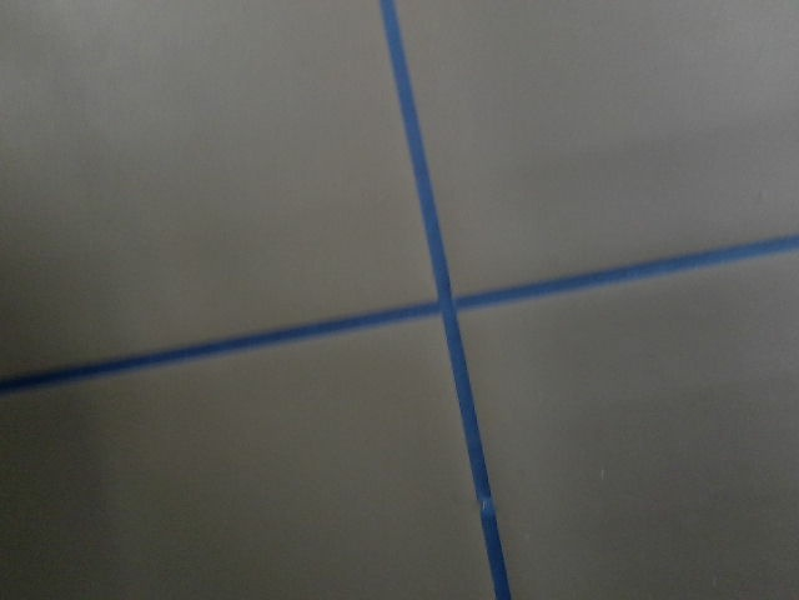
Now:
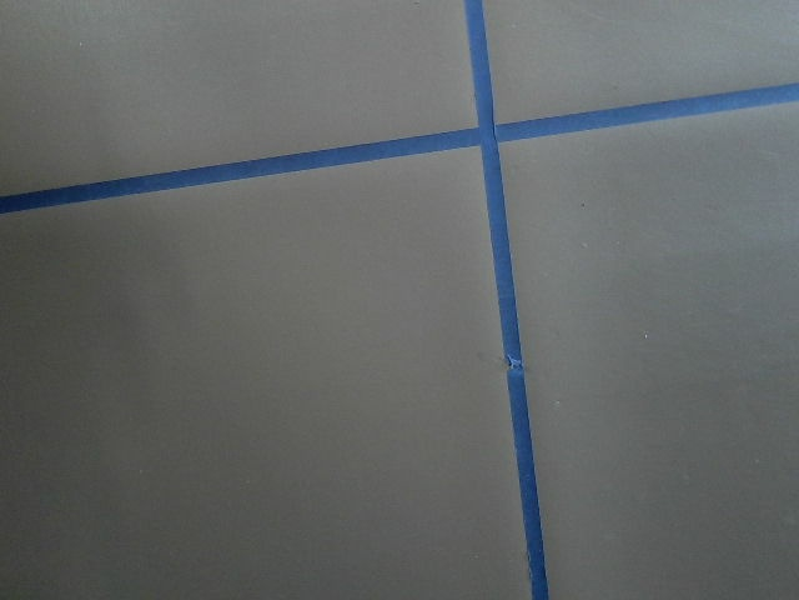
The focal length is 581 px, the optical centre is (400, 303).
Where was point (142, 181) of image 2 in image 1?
[149, 360]
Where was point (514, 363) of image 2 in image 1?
[486, 503]
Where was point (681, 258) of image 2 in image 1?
[625, 404]
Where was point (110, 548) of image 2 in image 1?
out of view
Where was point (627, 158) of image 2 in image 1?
[570, 320]
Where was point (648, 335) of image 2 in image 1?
[603, 474]
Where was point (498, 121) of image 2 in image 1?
[455, 296]
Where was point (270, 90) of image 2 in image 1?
[256, 277]
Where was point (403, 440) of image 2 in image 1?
[391, 578]
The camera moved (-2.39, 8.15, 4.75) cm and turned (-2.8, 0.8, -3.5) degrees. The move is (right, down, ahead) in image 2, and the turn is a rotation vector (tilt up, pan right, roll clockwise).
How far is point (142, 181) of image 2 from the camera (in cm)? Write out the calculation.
Match in image 1: (149, 360)
Lens distortion: small
With the camera's turn undone = (149, 360) rotated by (2.8, -0.8, 3.5) degrees = (138, 316)
Disparity in y = 316 - 181 = 135 px
Pixels from centre = 316 - 303 = 13 px
Depth = (focal length * move down - pixels from centre * move ahead) / disparity = (581 * 8.15 - 13 * 4.75) / 135 = (4735.15 - 61.75) / 135 = 4673.4 / 135 = 34.6 cm
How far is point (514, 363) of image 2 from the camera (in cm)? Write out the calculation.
Match in image 1: (486, 503)
Lens distortion: small
With the camera's turn undone = (486, 503) rotated by (2.8, -0.8, 3.5) degrees = (465, 476)
Disparity in y = 476 - 363 = 113 px
Pixels from centre = 476 - 303 = 173 px
Depth = (focal length * move down - pixels from centre * move ahead) / disparity = (581 * 8.15 - 173 * 4.75) / 113 = (4735.15 - 821.75) / 113 = 3913.4 / 113 = 34.6 cm
